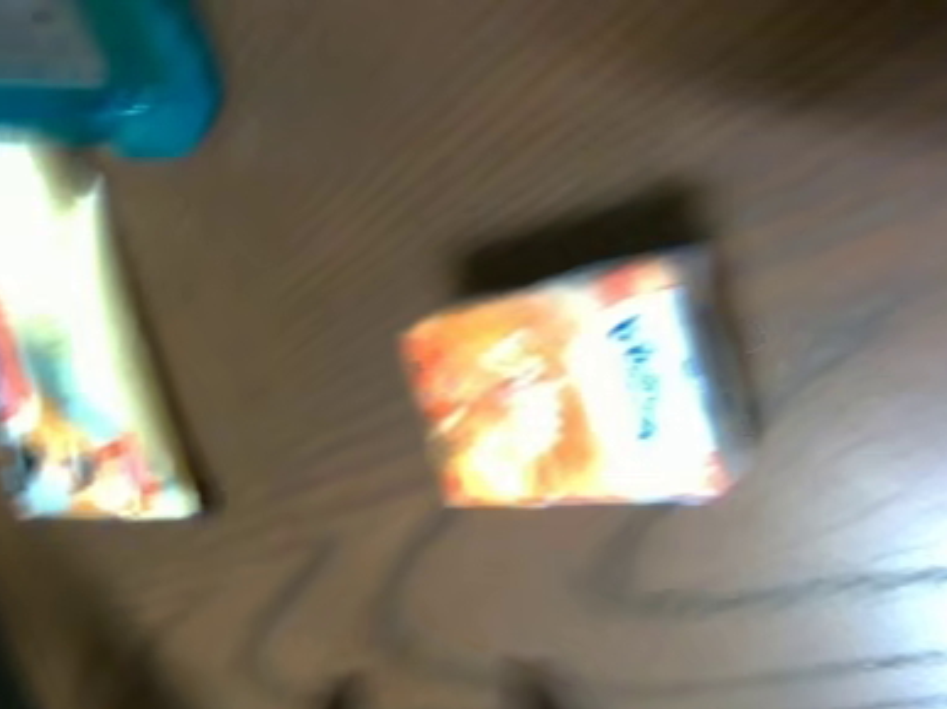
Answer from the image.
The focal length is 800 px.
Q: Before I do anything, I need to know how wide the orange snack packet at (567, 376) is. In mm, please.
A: approximately 52 mm
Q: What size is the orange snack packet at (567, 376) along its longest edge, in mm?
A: approximately 74 mm
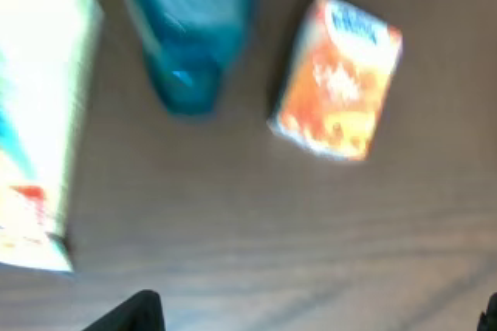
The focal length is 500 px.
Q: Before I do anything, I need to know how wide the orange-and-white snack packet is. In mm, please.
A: approximately 53 mm
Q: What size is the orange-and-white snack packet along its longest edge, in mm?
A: approximately 81 mm
